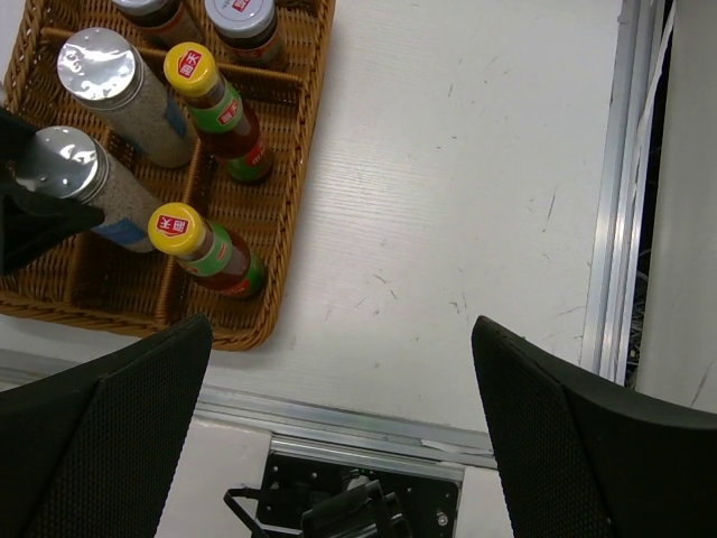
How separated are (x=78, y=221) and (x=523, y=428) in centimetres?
32.0

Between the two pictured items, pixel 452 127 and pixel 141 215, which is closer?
pixel 141 215

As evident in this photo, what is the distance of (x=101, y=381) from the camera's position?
8.8 centimetres

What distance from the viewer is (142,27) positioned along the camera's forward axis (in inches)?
16.35

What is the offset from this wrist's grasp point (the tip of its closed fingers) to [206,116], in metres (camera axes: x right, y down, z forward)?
(-0.106, -0.134, 0.171)

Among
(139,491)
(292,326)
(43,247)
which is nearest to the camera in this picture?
(139,491)

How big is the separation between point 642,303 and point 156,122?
21.22 inches

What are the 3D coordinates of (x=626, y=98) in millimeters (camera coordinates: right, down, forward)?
(313, -207, 506)

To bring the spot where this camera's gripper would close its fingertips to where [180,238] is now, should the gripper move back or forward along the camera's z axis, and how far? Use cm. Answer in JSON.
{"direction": "forward", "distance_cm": 12.1}

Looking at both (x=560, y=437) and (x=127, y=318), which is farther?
(x=127, y=318)

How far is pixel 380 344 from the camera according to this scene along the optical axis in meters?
0.468

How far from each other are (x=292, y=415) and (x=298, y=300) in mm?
120

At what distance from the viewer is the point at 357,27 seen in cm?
49.8

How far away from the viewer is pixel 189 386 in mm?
131

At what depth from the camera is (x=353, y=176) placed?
1.584 feet

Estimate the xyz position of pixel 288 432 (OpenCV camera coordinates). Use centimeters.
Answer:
(-7.3, 16.3, 45.7)

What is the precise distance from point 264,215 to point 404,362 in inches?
8.52

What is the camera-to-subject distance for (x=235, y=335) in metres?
0.403

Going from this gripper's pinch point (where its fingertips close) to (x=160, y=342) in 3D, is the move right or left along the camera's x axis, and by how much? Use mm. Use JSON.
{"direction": "left", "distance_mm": 46}

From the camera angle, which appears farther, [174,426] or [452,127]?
[452,127]

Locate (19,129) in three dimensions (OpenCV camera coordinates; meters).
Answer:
(-0.231, -0.099, 0.295)

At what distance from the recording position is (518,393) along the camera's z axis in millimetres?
107

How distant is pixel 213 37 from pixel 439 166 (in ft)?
0.954

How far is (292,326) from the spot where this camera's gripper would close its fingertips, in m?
0.325

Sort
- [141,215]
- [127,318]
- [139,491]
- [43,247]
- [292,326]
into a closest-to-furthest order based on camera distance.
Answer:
[139,491] → [43,247] → [141,215] → [127,318] → [292,326]

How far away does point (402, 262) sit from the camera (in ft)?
1.564

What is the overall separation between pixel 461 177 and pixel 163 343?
42.7 cm
